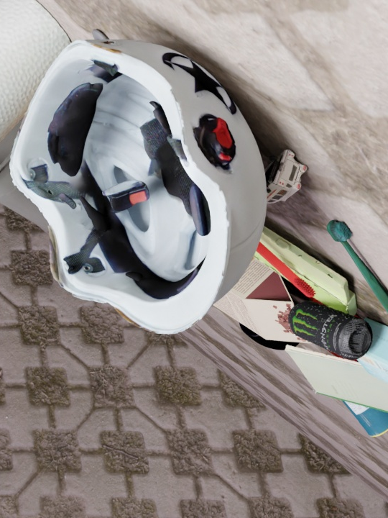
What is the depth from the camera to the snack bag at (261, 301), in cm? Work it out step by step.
Opposite edges: (231, 288), (308, 342)
Actual span across the view ~ 14.3 cm
Span in pixels = sqrt((308 - 231)**2 + (342 - 288)**2) = 94 px
Focal length ~ 660 px
Distance = focal length * actual span / span in pixels = 660 * 14.3 / 94 = 100.4 cm
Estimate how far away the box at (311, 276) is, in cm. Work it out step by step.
Opposite edges: (258, 243), (356, 307)
Actual span across the view ~ 15.3 cm
Span in pixels = sqrt((356 - 258)**2 + (307 - 243)**2) = 117 px
Distance = focal length * actual span / span in pixels = 660 * 15.3 / 117 = 86.3 cm
